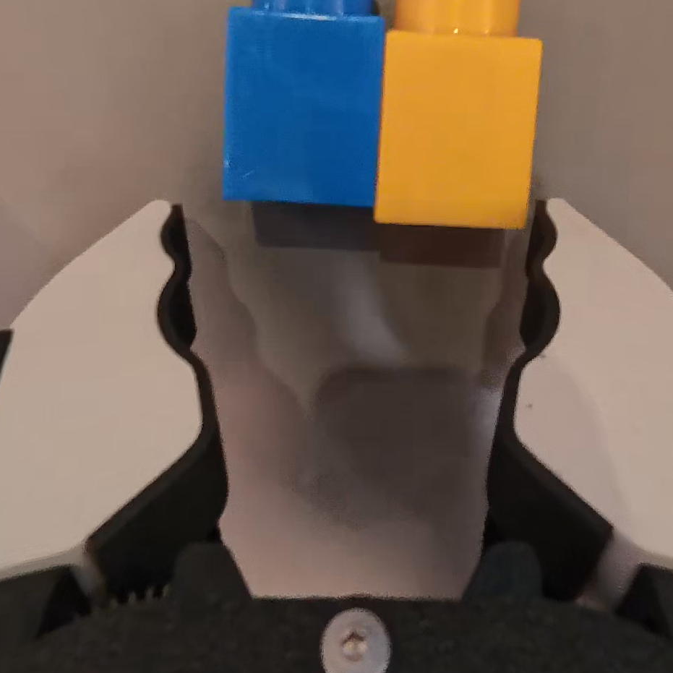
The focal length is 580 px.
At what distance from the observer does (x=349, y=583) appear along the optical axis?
0.596 ft

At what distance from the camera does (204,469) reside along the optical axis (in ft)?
0.247

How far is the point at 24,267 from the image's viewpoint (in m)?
0.155

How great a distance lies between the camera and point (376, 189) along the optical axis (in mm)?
116

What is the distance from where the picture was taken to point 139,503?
6.9cm

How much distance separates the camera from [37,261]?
0.508 ft

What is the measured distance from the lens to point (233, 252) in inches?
5.99
